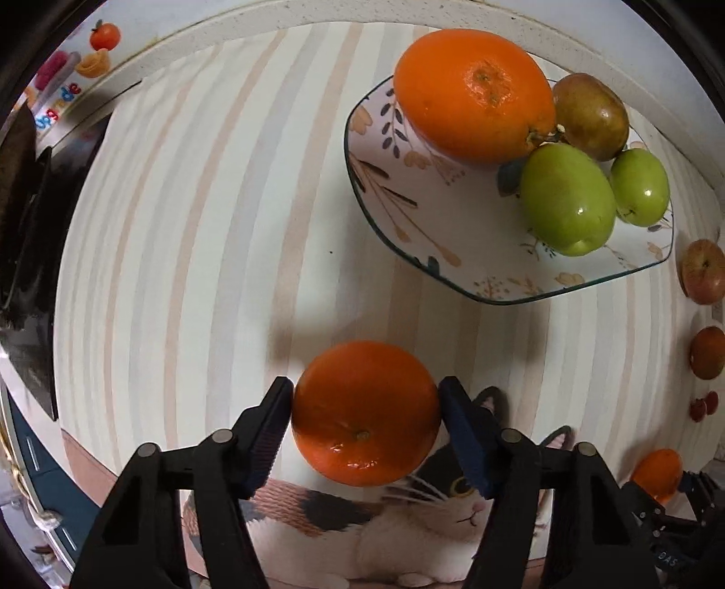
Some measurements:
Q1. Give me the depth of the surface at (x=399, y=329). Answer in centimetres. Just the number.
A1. 14.1

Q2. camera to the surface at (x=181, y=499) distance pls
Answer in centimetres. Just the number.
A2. 13.8

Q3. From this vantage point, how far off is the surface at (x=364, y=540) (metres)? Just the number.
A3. 0.130

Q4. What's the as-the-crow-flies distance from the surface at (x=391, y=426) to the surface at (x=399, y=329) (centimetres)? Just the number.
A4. 5.8

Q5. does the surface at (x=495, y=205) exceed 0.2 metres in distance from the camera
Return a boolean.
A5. false

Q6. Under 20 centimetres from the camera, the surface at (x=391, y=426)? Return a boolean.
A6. true

